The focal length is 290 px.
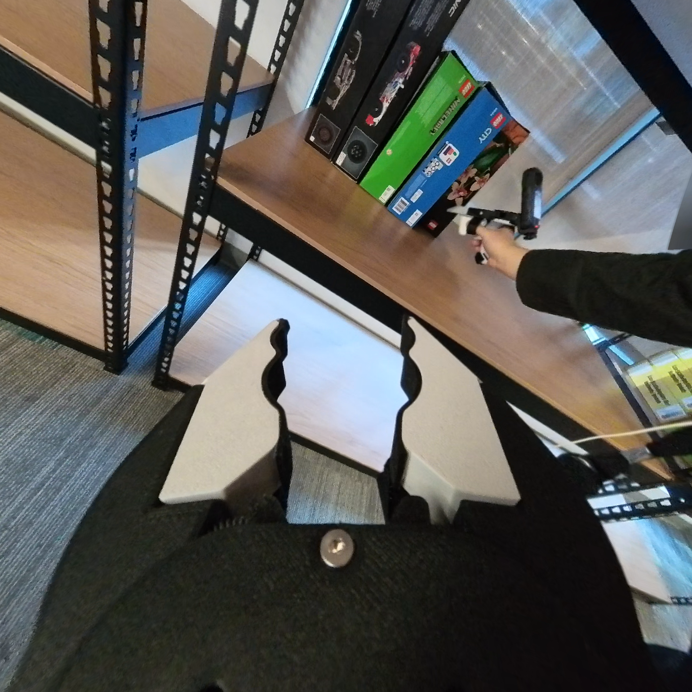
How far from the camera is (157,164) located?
39.02 inches

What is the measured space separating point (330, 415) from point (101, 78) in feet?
2.892

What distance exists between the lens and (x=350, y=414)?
1.034 metres

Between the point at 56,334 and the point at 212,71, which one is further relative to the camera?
the point at 56,334

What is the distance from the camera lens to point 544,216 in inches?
38.35

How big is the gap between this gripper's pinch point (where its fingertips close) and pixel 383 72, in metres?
0.613

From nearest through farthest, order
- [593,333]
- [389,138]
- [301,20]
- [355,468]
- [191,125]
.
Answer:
[191,125] < [389,138] < [301,20] < [355,468] < [593,333]

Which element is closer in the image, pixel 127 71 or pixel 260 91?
pixel 127 71

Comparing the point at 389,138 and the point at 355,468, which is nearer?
the point at 389,138

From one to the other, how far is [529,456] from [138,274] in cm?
108.6

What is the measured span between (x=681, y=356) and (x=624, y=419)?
0.499 meters

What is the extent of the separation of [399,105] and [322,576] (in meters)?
0.716

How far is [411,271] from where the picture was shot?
0.562m

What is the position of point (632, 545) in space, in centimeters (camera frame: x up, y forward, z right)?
(-106.9, 155.6, 153.6)

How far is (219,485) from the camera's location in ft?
0.209

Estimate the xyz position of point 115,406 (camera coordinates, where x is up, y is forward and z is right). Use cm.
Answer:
(-15.7, 75.3, -59.9)

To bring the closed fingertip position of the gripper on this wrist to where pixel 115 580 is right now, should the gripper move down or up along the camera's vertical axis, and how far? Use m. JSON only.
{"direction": "down", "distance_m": 0.055}

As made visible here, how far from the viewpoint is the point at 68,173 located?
937 millimetres

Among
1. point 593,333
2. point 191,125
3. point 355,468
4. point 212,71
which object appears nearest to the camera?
point 212,71

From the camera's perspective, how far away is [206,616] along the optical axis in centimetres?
4.3

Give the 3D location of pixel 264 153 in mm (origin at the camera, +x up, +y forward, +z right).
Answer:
(331, 499, -141)

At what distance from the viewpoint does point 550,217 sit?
3.187 feet

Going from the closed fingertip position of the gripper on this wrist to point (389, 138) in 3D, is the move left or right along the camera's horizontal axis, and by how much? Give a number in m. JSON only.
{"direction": "right", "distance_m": 0.090}

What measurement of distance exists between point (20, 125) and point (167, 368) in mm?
990

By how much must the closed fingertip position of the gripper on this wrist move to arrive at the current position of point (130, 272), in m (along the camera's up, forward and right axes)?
(0.128, 0.411, -0.417)

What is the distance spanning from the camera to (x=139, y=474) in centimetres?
6.6

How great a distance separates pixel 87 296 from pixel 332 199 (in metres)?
0.711
